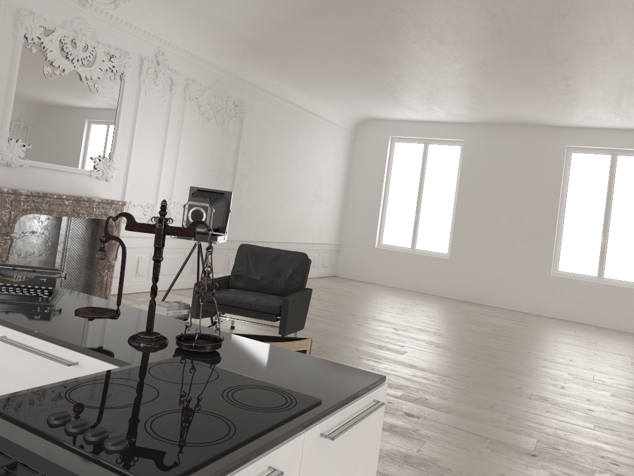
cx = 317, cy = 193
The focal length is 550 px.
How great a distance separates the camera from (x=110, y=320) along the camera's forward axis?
2077 millimetres

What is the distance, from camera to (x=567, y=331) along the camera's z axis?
923cm

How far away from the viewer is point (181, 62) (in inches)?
307

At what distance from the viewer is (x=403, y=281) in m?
12.4

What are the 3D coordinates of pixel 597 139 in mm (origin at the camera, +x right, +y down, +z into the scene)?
(5531, -1085, 10806)

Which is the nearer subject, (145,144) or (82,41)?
(82,41)

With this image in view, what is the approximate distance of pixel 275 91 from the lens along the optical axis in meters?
9.95

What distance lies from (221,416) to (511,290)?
10948 millimetres

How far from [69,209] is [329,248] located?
7.40m

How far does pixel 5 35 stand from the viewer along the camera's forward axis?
5.57m

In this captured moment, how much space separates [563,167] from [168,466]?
37.3 feet

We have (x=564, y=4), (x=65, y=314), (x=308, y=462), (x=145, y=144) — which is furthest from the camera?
(x=145, y=144)

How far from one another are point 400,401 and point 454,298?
779cm

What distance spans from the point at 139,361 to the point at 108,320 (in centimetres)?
53

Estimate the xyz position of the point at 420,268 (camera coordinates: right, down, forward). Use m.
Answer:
(2.31, 1.65, 12.20)

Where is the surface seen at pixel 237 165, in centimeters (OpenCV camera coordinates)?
(-133, -49, 918)

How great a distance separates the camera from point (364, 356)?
18.7ft

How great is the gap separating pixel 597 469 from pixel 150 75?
6476 mm

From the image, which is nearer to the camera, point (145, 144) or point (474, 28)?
point (474, 28)

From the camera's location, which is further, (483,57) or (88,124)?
(483,57)

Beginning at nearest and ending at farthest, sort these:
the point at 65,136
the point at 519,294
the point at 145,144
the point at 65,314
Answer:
the point at 65,314
the point at 65,136
the point at 145,144
the point at 519,294

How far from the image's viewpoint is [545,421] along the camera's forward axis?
4.37 m

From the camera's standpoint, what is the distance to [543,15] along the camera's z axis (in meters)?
5.84
